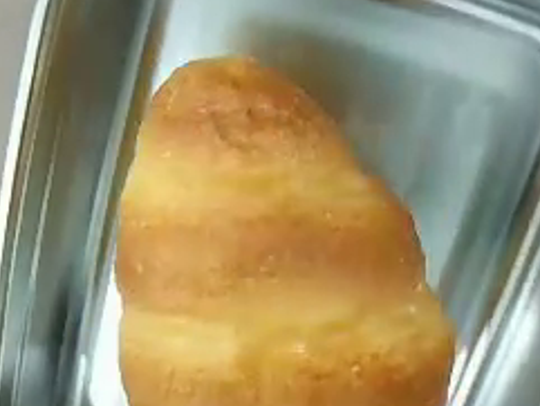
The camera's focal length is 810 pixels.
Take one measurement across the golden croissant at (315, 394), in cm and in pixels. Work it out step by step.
Physical size ≈ 4.5 cm
Edges: (128, 405), (446, 388)
Size in the image = √((446 - 128)² + (405 - 388)²) = 318 px
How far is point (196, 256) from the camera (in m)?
0.103
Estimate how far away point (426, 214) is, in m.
0.201
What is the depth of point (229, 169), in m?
0.106
